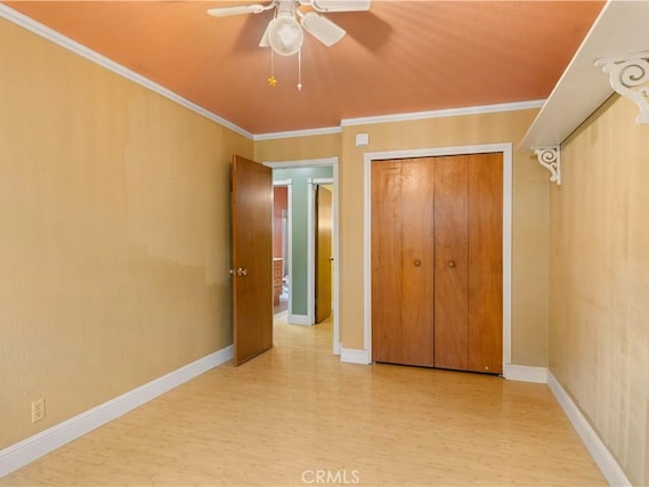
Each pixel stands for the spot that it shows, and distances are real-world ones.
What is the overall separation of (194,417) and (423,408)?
5.21 ft

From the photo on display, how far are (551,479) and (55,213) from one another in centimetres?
298

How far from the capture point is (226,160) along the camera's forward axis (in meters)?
3.80

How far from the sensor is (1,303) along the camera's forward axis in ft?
6.15

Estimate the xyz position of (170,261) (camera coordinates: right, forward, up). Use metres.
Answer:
(-1.23, 3.04, -0.15)

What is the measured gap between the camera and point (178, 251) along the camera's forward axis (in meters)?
3.13

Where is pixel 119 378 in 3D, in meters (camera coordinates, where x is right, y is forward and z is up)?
(-1.39, 2.57, -0.91)

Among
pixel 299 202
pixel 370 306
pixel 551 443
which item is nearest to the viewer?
pixel 551 443

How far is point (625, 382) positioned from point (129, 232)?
9.59ft

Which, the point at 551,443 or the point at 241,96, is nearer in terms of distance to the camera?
the point at 551,443

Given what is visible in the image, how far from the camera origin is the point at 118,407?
100 inches

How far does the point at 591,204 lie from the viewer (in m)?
2.29

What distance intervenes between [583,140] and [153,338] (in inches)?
126

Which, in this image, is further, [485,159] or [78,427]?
[485,159]

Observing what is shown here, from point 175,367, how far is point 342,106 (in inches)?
102

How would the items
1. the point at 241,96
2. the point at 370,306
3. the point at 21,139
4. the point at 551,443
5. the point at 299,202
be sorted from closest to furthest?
the point at 21,139 → the point at 551,443 → the point at 241,96 → the point at 370,306 → the point at 299,202

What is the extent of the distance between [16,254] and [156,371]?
137cm

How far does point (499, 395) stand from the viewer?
303 cm

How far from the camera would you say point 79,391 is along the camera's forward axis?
90.0 inches

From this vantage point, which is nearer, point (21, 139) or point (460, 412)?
point (21, 139)

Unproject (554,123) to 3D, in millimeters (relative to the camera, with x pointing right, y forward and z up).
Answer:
(1406, 2412, 733)

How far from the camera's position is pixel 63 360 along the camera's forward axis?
7.18ft

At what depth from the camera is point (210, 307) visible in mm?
3555
